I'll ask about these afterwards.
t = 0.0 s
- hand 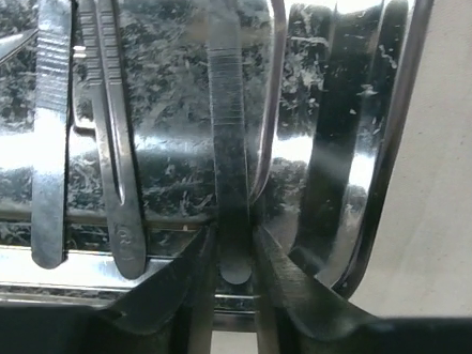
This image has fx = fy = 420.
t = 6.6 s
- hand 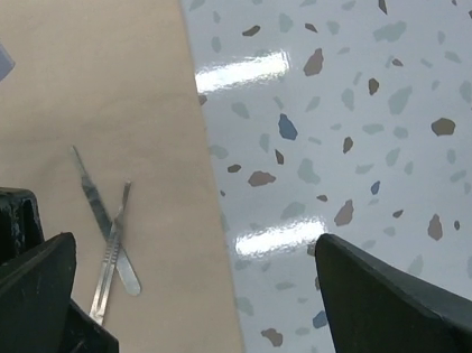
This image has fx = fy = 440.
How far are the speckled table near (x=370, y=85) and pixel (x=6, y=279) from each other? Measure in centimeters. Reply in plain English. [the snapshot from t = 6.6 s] The speckled table near (x=370, y=85) and pixel (x=6, y=279) sit about 31.4 centimetres from each other.
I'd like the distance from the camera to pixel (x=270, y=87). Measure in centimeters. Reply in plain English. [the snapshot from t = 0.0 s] From the lens, pixel (x=270, y=87) is about 13.0 centimetres away.
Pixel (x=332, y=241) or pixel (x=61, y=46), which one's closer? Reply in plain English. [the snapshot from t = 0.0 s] Depth-wise, of pixel (x=61, y=46) and pixel (x=332, y=241), the nearer is pixel (x=61, y=46).
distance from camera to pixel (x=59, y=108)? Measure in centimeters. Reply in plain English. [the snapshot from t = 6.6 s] Seen from the camera, pixel (x=59, y=108) lies at a depth of 32.5 centimetres.
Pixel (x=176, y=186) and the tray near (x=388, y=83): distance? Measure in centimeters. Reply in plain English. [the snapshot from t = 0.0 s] distance from pixel (x=176, y=186) to the tray near (x=388, y=83) is roughly 7.5 centimetres
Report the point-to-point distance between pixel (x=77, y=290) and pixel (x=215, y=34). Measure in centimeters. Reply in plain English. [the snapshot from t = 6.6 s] The vector from pixel (x=77, y=290) to pixel (x=215, y=34) has a length of 22.5 centimetres.
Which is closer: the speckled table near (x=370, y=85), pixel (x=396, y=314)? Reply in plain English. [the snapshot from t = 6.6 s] Between the speckled table near (x=370, y=85) and pixel (x=396, y=314), the lens is nearest to pixel (x=396, y=314).
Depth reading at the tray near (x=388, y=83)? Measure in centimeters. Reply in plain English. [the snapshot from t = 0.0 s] In camera coordinates, the tray near (x=388, y=83) has a depth of 13.0 centimetres.
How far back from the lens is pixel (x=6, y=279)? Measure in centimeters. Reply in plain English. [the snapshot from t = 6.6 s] The range from the camera to pixel (x=6, y=279) is 9.6 centimetres.
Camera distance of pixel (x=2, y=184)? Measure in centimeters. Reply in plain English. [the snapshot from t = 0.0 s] Pixel (x=2, y=184) is at a depth of 13.8 centimetres.
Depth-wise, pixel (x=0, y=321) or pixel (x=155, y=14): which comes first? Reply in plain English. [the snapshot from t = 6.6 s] Comparing pixel (x=0, y=321) with pixel (x=155, y=14), the nearer to the camera is pixel (x=0, y=321).
